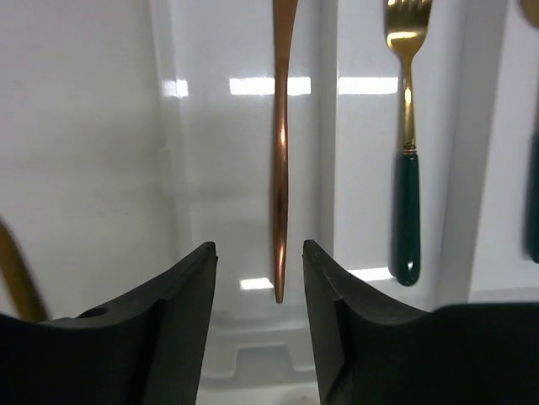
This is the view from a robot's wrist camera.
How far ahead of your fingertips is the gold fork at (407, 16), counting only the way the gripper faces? 4 in.
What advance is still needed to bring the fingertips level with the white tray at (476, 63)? 4 in.
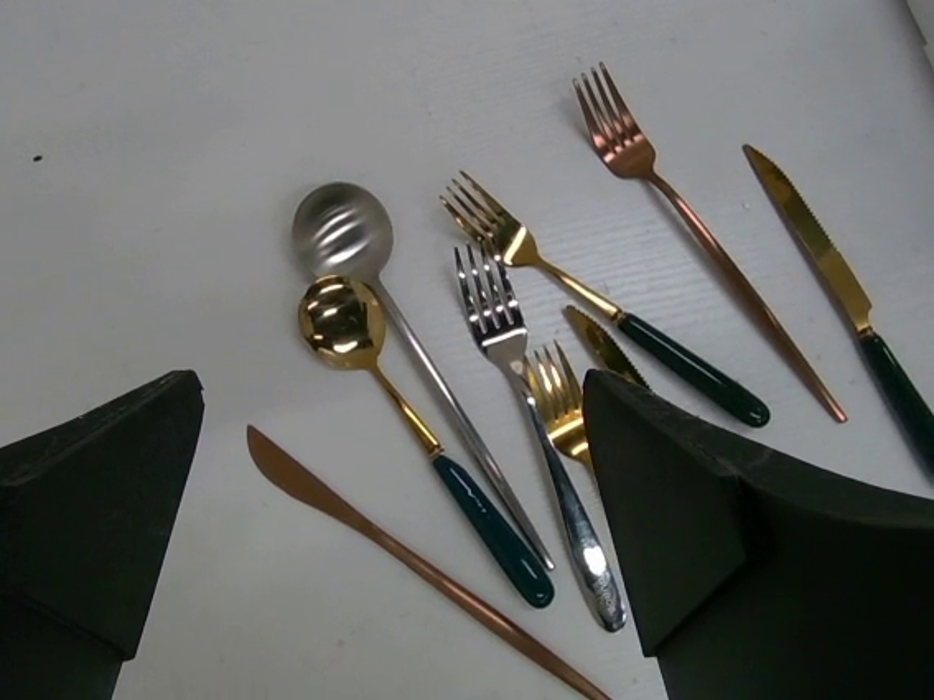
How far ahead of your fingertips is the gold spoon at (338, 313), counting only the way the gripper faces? 4 in.
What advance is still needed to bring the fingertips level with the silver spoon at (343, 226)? 6 in.
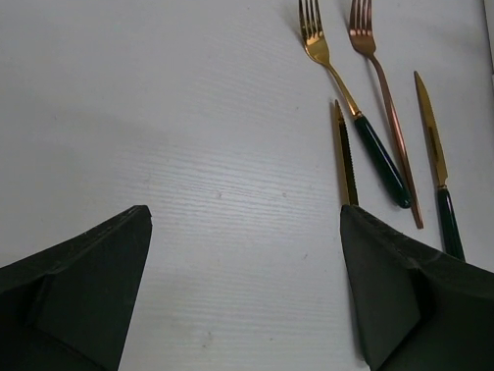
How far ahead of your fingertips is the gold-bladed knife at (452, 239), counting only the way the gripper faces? 3 in.
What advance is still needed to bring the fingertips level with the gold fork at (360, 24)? 9 in.
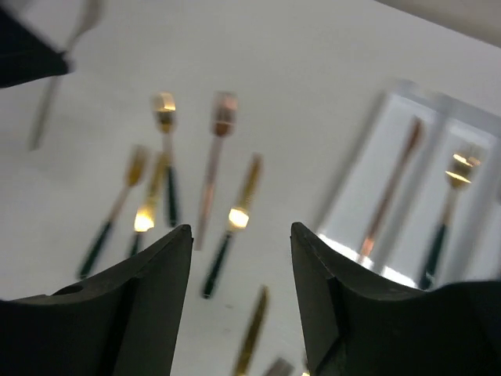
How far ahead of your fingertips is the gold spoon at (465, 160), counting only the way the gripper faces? 8 in.
